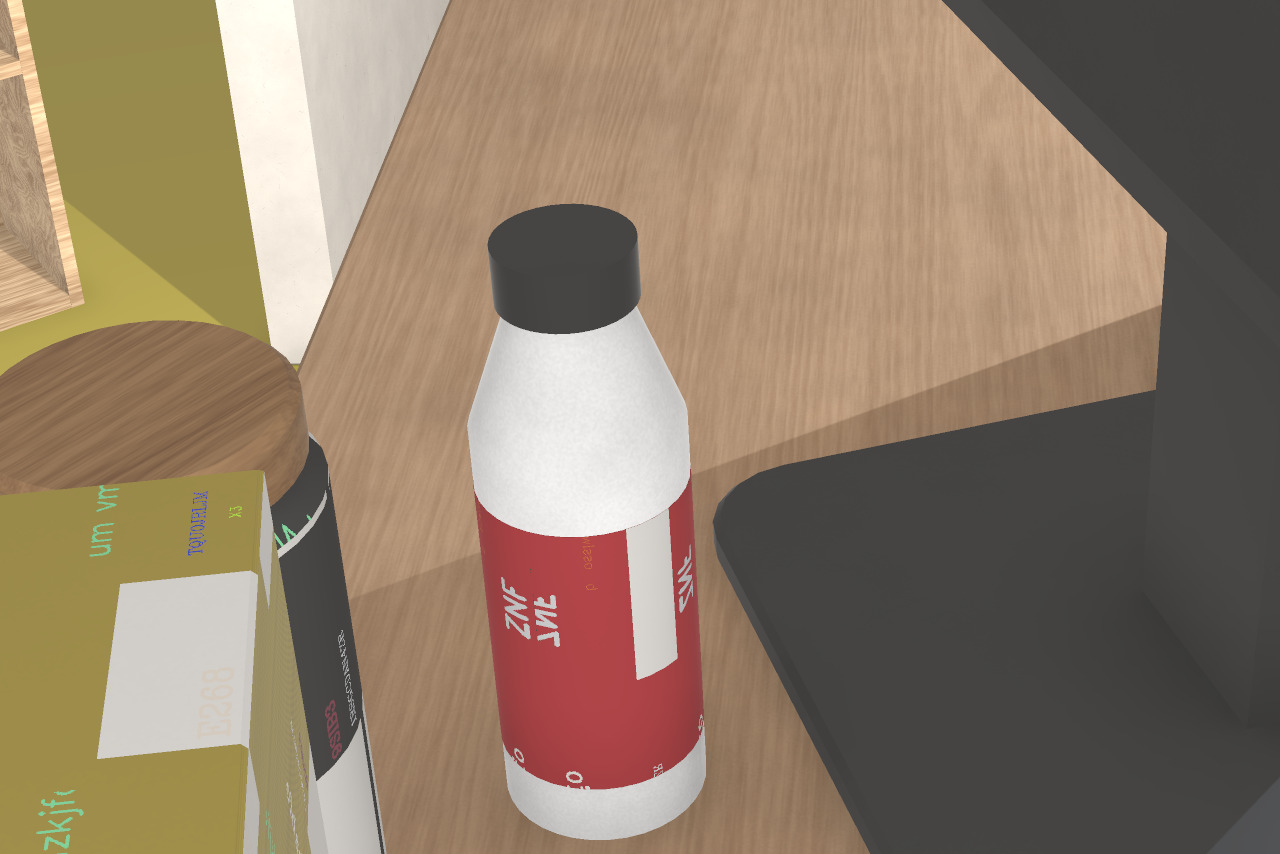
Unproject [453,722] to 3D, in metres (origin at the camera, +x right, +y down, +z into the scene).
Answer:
(-0.044, 0.070, 0.582)

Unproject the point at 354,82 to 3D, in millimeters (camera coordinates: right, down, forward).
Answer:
(-283, -342, 2431)

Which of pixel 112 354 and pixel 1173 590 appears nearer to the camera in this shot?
pixel 112 354

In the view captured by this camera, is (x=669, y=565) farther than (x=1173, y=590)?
No

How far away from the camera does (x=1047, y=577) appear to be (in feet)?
1.970

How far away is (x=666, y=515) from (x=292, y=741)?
7.75 inches

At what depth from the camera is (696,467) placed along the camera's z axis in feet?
2.187

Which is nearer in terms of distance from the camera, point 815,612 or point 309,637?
point 309,637

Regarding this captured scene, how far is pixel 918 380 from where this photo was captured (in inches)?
27.45

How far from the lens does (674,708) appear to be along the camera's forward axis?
21.04 inches

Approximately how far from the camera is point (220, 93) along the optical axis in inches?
116.09

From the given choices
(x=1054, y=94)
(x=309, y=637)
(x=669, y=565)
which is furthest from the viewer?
(x=1054, y=94)

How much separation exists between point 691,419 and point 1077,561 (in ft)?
0.423

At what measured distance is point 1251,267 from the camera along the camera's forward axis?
18.94 inches

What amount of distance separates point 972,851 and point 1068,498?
134 mm

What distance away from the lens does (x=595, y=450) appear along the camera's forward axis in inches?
19.34

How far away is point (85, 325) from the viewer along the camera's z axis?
8.207 feet

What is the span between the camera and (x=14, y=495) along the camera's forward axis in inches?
12.34

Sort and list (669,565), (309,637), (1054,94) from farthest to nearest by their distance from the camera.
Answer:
(1054,94), (669,565), (309,637)

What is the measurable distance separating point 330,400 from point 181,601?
415 millimetres

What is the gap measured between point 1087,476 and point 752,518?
8.8 centimetres

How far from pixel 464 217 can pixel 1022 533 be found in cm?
25.3

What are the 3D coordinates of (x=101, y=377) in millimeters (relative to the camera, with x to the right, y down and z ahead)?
(-98, -9, 448)
